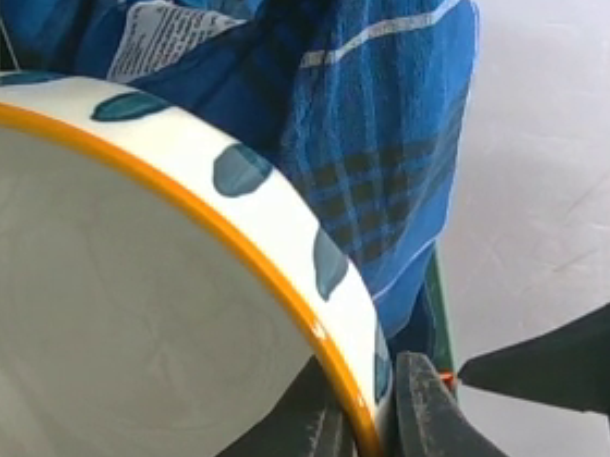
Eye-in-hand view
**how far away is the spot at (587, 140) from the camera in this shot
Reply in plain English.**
The spot at (587, 140) sits about 0.590 m away.

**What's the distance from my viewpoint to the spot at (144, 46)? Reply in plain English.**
Looks like 0.265 m.

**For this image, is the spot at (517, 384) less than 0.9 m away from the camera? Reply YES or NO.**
YES

